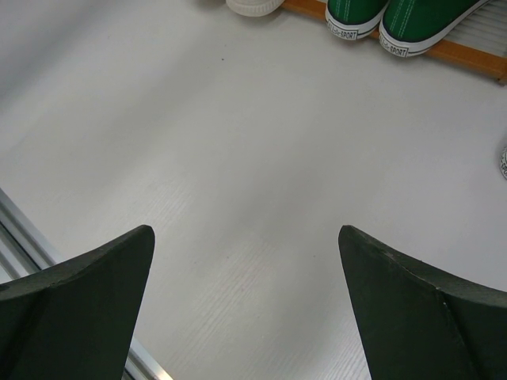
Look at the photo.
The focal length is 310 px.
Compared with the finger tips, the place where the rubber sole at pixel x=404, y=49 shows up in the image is higher.
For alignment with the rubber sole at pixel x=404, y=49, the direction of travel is right.
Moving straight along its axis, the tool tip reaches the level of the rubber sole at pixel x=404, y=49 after 10 inches.
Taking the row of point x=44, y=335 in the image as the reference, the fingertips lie above it.
